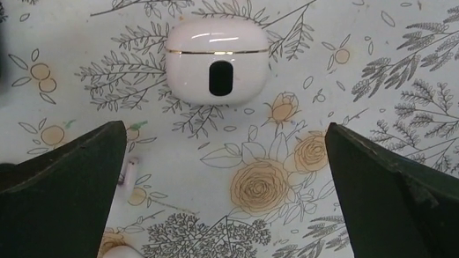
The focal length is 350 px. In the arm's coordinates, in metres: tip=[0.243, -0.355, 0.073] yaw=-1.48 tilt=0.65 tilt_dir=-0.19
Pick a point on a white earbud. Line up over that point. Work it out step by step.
White earbud: pixel (117, 255)
Spot straight below the gripper: (213, 108)
Gap right in the image ~ -0.057 m
Gap up in the image ~ -0.099 m
Image right, in the arm's axes = (cos(yaw), sin(yaw)) = (cos(-1.48), sin(-1.48)) = (0.091, -0.996)
Image up, in the arm's axes = (-sin(yaw), cos(yaw)) = (0.996, 0.091)
Move = gap right * image right + gap up * image up = -0.057 * (0.091, -0.996) + (-0.099) * (0.996, 0.091) = (-0.104, 0.048) m
Target = tip + move = (0.243, -0.355) + (-0.104, 0.048) = (0.139, -0.307) m
Length of the move = sqrt((-0.104)**2 + 0.048**2) = 0.115 m
Lined up already (within 0.02 m)? 0.115 >= 0.02, so no
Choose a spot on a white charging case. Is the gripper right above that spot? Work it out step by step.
White charging case: pixel (217, 57)
Spot straight below the gripper: (213, 108)
Gap right in the image ~ 0.001 m
Gap up in the image ~ 0.027 m
Image right, in the arm's axes = (cos(yaw), sin(yaw)) = (cos(-1.48), sin(-1.48)) = (0.091, -0.996)
Image up, in the arm's axes = (-sin(yaw), cos(yaw)) = (0.996, 0.091)
Move = gap right * image right + gap up * image up = 0.001 * (0.091, -0.996) + 0.027 * (0.996, 0.091) = (0.027, 0.001) m
Target = tip + move = (0.243, -0.355) + (0.027, 0.001) = (0.270, -0.354) m
Length of the move = sqrt(0.027**2 + 0.001**2) = 0.027 m
Lined up (within 0.02 m)? 0.027 >= 0.02, so no
